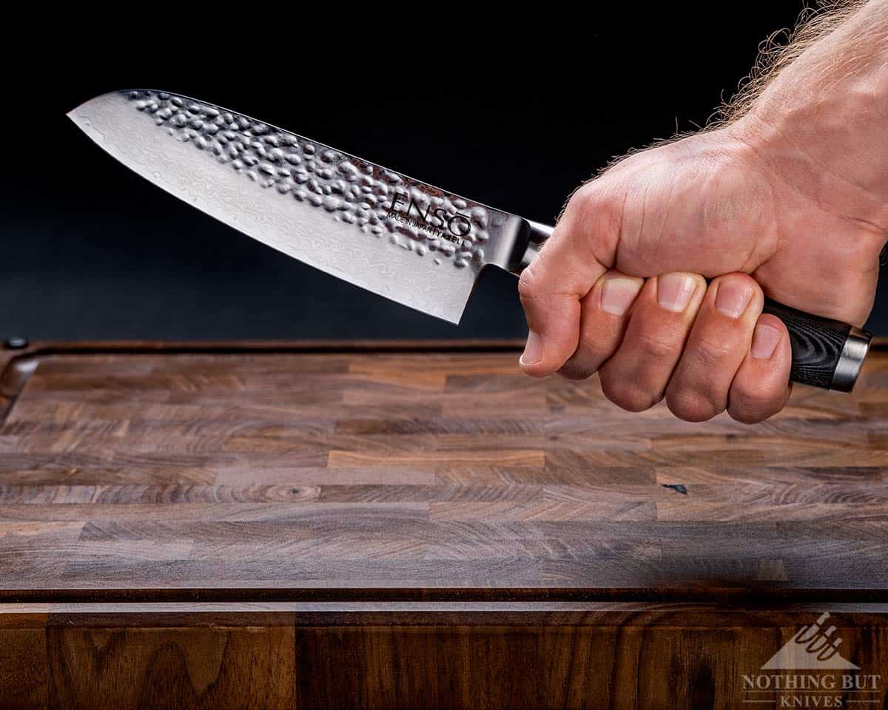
[request] How broad is the santoku knife near [367, 214]?
[reply] Close to 4.1 centimetres.
[request] The knife handle near [808, 334] length?
[reply] Looks like 12.5 centimetres.
[request] Could you tell me the width of the knife handle near [808, 334]?
[reply] Something like 2.3 centimetres.
